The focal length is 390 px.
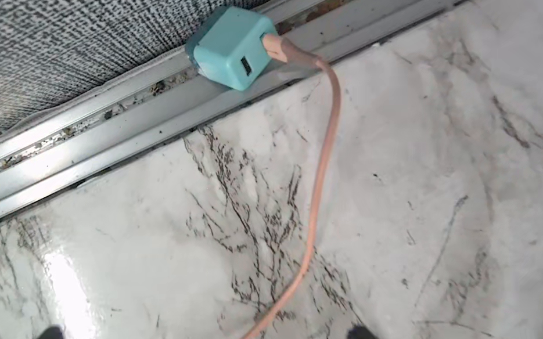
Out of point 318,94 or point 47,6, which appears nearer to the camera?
point 47,6

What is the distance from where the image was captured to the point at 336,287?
226mm

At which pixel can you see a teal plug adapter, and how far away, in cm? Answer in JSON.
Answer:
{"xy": [233, 47], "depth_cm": 20.9}

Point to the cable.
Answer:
(322, 157)

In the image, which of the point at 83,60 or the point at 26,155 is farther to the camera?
the point at 26,155

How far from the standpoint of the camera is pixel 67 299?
0.214m

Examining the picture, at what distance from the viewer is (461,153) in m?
0.226

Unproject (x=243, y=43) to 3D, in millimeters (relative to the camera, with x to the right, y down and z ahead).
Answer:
(-16, -65, 210)

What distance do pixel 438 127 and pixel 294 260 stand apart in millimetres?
100

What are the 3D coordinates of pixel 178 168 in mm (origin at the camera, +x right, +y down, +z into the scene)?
(-53, -1, 213)

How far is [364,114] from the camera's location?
220mm

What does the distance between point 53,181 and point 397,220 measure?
0.652ft

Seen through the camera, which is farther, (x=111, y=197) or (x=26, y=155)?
(x=26, y=155)

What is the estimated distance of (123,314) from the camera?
217mm

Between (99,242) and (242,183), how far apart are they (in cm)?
8.7

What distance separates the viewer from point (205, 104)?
0.229 metres

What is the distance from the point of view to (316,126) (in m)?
0.219

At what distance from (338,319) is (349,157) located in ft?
0.267

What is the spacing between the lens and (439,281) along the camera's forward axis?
9.07 inches
